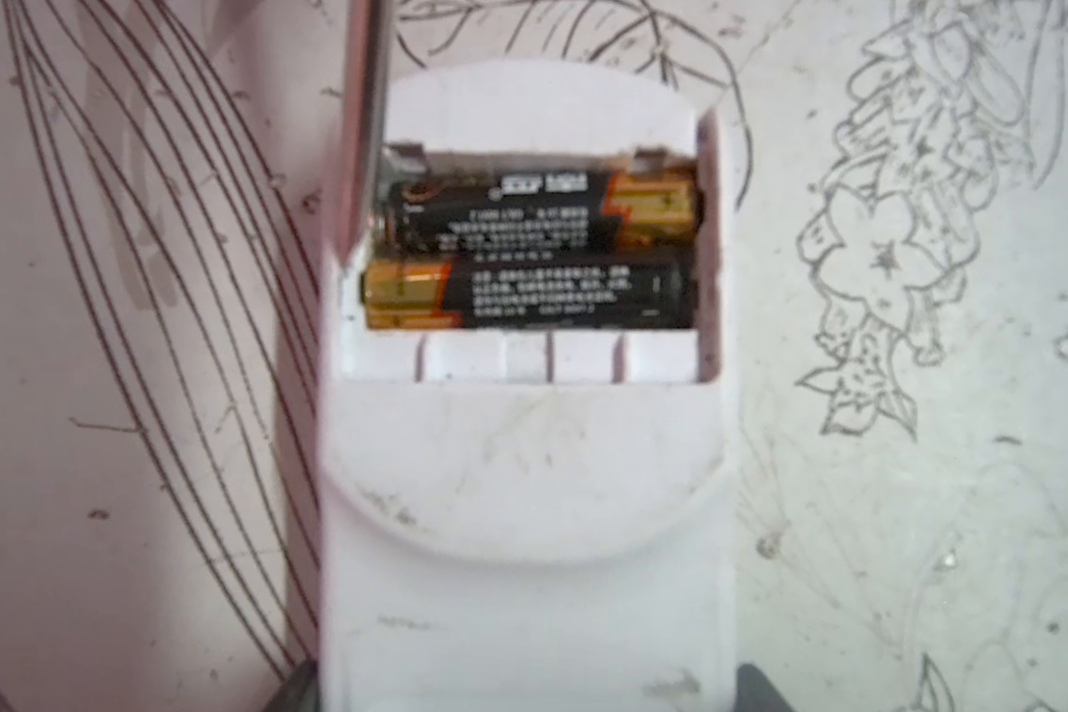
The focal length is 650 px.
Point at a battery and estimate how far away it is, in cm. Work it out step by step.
Location: (487, 216)
Endpoints: (381, 220), (699, 205)
Span in the image = √((699 − 381)² + (220 − 205)²) = 318 px
Real span ≈ 4.4 cm
Depth = focal length × real span ÷ span in the image = 650 × 4.4 ÷ 318 = 9.0 cm
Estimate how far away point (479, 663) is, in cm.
8.3
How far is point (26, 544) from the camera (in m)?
0.102
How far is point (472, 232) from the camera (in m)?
0.090
